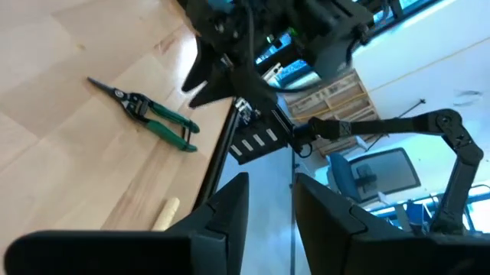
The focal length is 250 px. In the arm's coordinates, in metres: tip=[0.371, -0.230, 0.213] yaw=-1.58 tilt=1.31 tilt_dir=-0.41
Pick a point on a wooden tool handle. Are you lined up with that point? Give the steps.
Wooden tool handle: pixel (164, 220)
Spot straight below the gripper: (37, 265)
Gap right in the picture ≈ 0.095 m
Gap up in the picture ≈ 0.070 m
Picture right, in the arm's axes = (cos(yaw), sin(yaw)) = (cos(-1.58), sin(-1.58)) = (-0.009, -1.000)
Picture up, in the arm's axes = (-sin(yaw), cos(yaw)) = (1.000, -0.009)
Move = gap right * picture right + gap up * picture up = 0.095 * (-0.009, -1.000) + 0.070 * (1.000, -0.009) = (0.069, -0.096) m
Goal = tip + move = (0.371, -0.230) + (0.069, -0.096) = (0.440, -0.326) m
Length of the move = sqrt(0.069^2 + (-0.096)^2) = 0.118 m
Lined up (within 0.02 m)? 0.118 >= 0.02, so no
